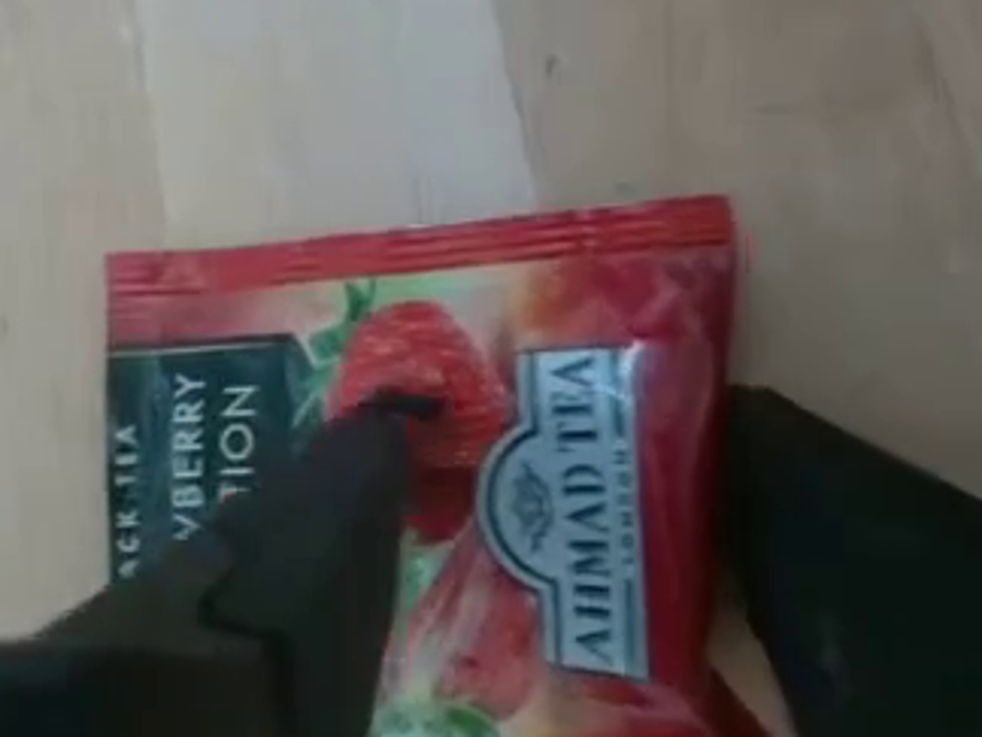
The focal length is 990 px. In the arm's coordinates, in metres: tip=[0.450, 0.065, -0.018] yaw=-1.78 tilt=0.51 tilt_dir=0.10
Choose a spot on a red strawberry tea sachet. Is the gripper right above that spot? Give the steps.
Red strawberry tea sachet: at (547, 316)
Going straight down, the gripper lands at: (553, 417)
Offset right in the picture ~ 0.001 m
Offset up in the picture ~ 0.008 m
Picture right, in the arm's axes = (cos(yaw), sin(yaw)) = (cos(-1.78), sin(-1.78)) = (-0.208, -0.978)
Picture up, in the arm's axes = (-sin(yaw), cos(yaw)) = (0.978, -0.208)
Move = offset right * picture right + offset up * picture up = 0.001 * (-0.208, -0.978) + 0.008 * (0.978, -0.208) = (0.008, -0.003) m
Goal = tip + move = (0.450, 0.065) + (0.008, -0.003) = (0.458, 0.062) m
Distance to move = sqrt(0.008**2 + (-0.003)**2) = 0.009 m
Lined up (within 0.02 m)? 0.009 < 0.02, so yes
